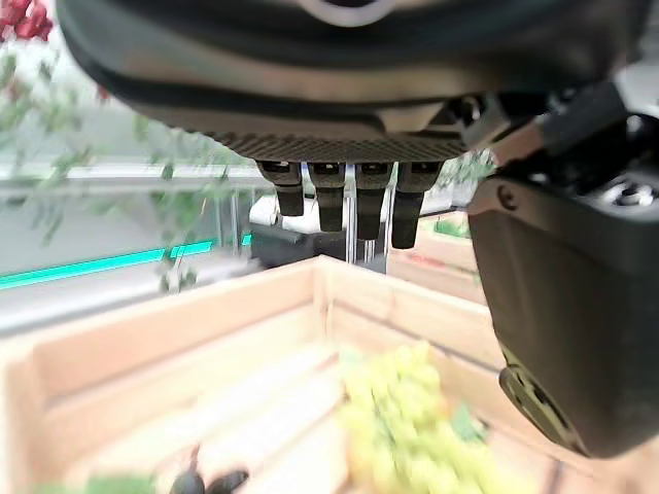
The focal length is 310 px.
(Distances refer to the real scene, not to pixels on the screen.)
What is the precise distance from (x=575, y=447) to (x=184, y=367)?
35.3cm

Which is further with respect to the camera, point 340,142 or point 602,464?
point 602,464

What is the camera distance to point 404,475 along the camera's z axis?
24.9cm

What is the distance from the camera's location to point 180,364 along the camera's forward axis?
0.336m

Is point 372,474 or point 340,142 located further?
point 372,474

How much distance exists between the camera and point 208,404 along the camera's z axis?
13.44 inches

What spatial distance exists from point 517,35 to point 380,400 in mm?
314

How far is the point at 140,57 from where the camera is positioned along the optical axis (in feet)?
0.159

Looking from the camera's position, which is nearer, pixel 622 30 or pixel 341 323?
pixel 622 30

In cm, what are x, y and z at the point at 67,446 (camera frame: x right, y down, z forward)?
(-23.7, 16.0, 26.3)

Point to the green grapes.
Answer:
[409,413]

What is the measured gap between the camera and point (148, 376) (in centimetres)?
31.5

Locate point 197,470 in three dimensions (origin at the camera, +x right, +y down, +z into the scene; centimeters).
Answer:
(-12.4, 17.8, 26.3)

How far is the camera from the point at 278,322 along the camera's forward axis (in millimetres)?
420

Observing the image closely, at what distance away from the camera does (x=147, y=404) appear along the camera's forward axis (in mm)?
315

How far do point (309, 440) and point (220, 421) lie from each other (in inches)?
3.79

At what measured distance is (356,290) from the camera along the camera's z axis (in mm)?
437

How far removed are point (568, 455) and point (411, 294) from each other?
0.671 feet
